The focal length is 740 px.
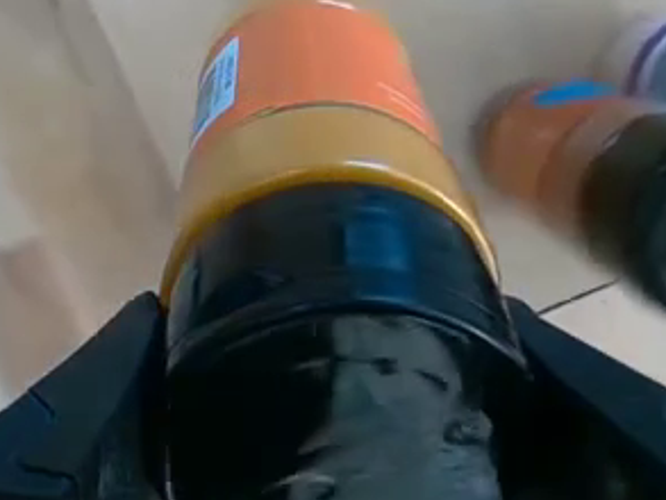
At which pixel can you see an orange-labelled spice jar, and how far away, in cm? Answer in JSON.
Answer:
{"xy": [310, 132], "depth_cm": 9.8}

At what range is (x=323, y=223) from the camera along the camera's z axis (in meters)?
0.08

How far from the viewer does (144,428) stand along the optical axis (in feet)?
0.26

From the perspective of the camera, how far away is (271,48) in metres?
0.12

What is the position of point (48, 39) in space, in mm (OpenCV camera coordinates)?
(-108, -80, 266)

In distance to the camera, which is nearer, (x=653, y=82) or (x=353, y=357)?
(x=353, y=357)

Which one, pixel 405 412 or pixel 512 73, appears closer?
pixel 405 412

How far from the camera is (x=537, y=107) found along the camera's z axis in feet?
0.72

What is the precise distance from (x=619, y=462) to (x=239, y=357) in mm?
36

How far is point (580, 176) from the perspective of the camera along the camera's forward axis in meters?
0.18

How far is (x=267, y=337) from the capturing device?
74 millimetres

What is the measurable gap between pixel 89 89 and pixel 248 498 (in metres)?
0.23

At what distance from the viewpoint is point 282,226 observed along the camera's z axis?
0.09 m

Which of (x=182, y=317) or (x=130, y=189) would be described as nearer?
(x=182, y=317)

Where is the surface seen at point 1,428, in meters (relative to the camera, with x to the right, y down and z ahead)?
(-0.030, 0.016, 0.065)

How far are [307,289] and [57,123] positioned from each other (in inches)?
9.13

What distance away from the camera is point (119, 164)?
284mm
